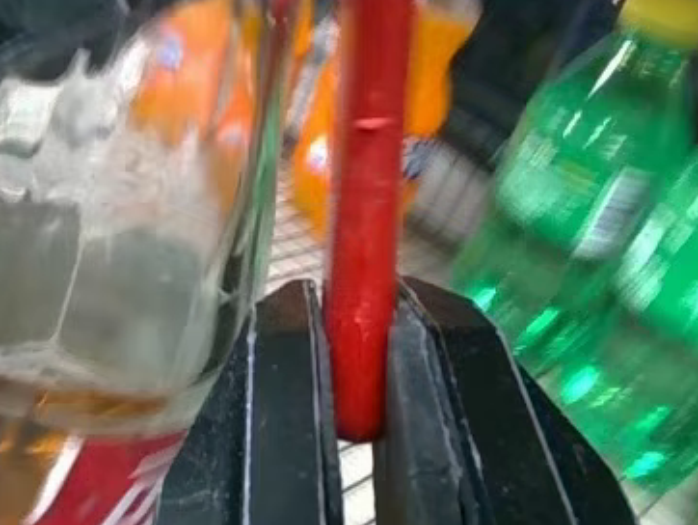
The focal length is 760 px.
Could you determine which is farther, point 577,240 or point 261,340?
point 577,240

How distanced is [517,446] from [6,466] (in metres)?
0.060

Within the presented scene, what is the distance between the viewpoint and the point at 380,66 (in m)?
0.075

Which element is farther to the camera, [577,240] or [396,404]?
[577,240]

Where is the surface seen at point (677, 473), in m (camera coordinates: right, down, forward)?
(0.115, 0.074, 0.281)

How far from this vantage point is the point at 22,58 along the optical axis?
0.202 ft

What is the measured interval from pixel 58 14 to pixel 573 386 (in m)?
0.275

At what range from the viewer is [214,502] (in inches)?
2.42

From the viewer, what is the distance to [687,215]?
25.6 cm

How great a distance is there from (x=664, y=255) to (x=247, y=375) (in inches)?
8.67

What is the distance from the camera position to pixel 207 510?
0.061 m

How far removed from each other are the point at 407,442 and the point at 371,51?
0.123 feet

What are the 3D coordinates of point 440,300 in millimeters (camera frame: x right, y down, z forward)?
(10, 4, 87)

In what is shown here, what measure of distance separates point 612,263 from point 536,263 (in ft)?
0.090

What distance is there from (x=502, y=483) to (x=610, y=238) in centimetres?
22.9

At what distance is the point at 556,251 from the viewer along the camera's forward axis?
0.289 m

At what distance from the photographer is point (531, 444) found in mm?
67

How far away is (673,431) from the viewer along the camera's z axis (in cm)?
27.3

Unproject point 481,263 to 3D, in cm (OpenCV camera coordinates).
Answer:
(5.4, 0.0, 31.9)

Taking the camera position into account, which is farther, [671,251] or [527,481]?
[671,251]

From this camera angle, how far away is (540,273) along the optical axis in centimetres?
29.6
